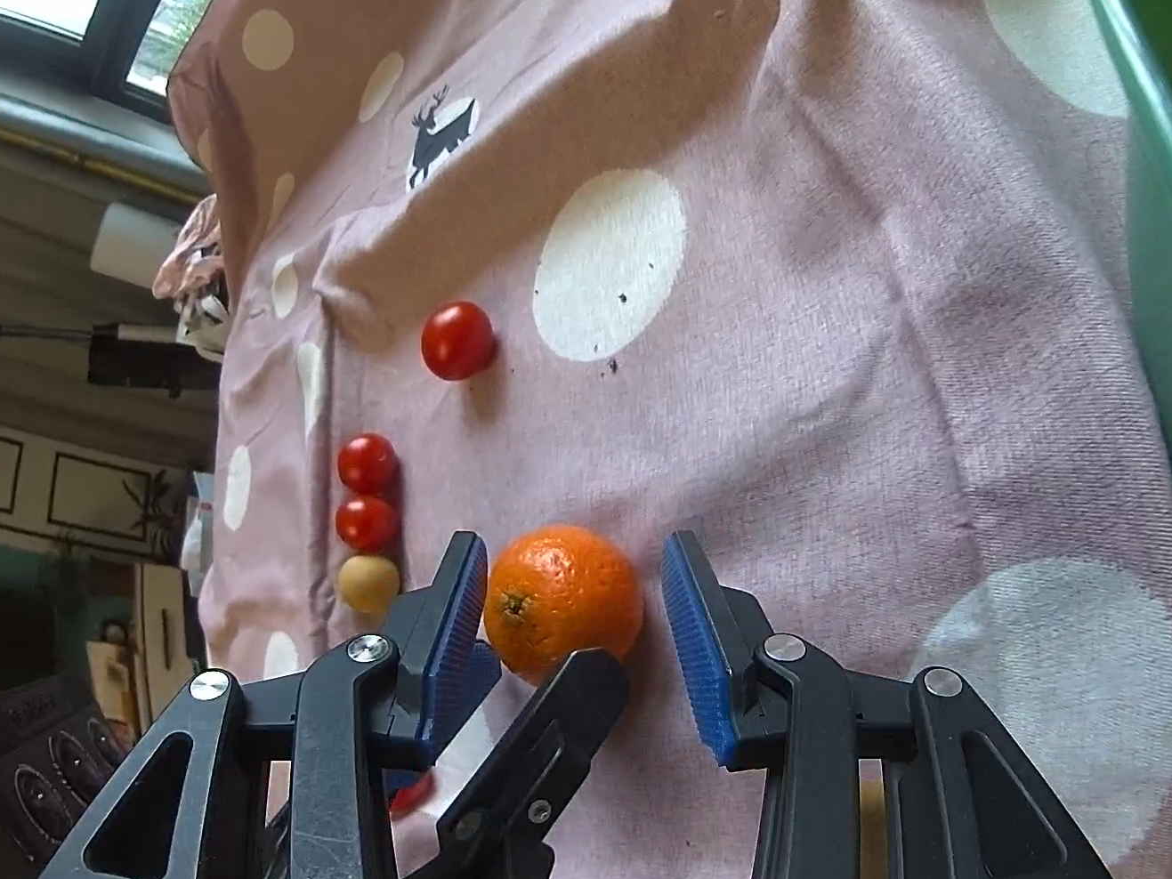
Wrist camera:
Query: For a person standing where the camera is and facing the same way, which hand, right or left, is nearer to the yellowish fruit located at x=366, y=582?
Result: left
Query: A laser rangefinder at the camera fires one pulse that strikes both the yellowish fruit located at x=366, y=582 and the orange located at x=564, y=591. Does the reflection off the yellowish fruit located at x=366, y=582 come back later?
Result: yes
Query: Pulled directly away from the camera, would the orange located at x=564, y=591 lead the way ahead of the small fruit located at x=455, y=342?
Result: no
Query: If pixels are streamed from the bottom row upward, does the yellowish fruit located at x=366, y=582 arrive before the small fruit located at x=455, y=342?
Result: yes
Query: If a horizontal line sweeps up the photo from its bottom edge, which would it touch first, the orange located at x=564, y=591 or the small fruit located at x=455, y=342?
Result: the orange
